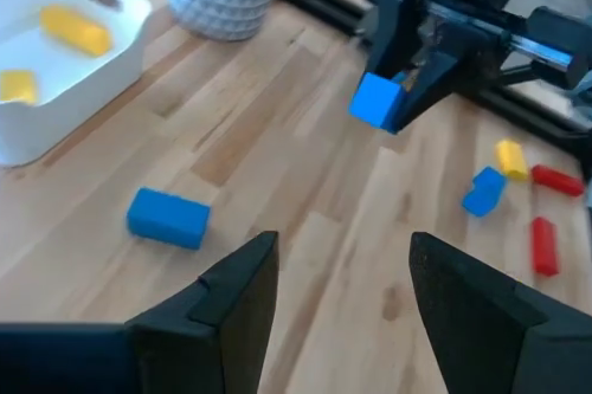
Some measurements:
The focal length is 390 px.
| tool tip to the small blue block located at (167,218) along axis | 18.7 centimeters |
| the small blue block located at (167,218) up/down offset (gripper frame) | Down 7.7 centimeters |
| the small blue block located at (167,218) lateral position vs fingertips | Left 13.2 centimeters |
